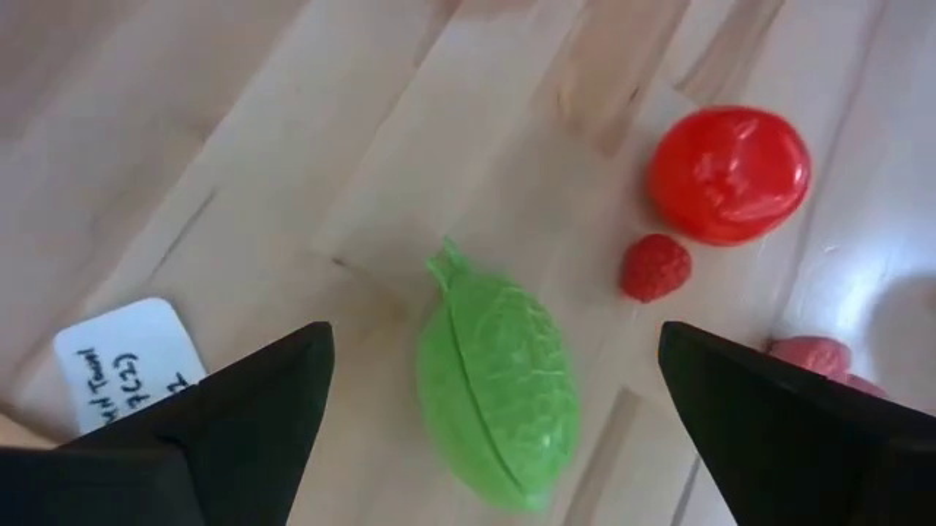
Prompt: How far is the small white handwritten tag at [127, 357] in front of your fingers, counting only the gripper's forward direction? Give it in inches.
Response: approximately 1.2 inches

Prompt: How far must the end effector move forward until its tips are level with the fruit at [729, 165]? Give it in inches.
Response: approximately 2.9 inches

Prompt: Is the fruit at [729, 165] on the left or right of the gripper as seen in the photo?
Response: right

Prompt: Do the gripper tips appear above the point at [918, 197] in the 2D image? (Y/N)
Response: N

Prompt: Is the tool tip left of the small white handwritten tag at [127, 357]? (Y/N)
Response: N

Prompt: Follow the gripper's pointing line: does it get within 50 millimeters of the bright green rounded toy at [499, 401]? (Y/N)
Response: Y

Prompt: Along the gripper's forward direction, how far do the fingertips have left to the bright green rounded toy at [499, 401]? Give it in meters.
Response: approximately 0.010 meters

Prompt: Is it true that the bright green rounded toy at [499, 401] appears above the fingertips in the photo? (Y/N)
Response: N

